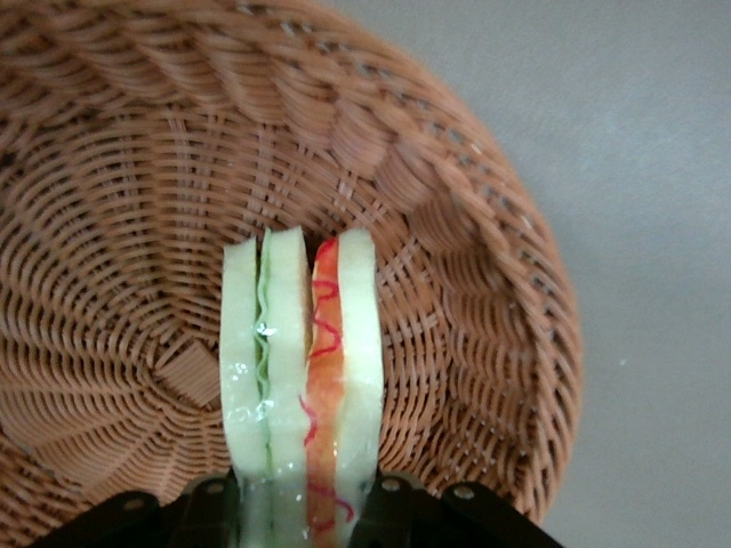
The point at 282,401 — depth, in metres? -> 0.118 metres, roughly.
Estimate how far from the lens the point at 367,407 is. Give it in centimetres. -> 12.0 centimetres.
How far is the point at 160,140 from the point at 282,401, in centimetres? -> I'd say 10.1 centimetres.
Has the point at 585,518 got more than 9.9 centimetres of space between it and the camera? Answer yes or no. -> yes
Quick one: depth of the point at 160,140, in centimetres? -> The camera is 15.3 centimetres from the point at 160,140.
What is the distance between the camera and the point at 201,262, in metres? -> Around 0.171 metres.
